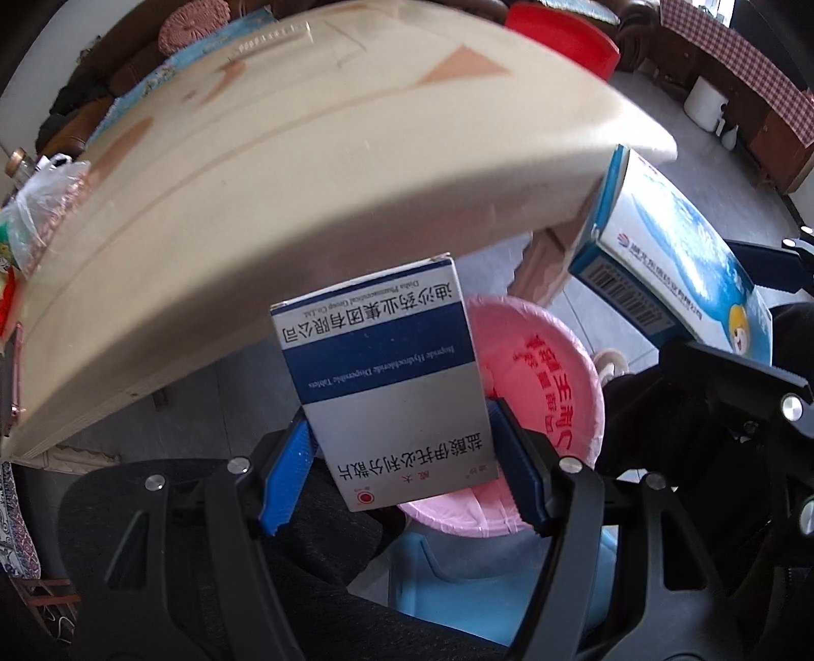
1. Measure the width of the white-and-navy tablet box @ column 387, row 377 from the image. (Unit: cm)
6.0cm
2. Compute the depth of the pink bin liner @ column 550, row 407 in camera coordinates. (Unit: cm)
38.5cm
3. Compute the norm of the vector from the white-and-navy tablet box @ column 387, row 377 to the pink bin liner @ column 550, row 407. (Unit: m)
0.363m
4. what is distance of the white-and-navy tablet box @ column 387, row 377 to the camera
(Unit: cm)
9.7cm
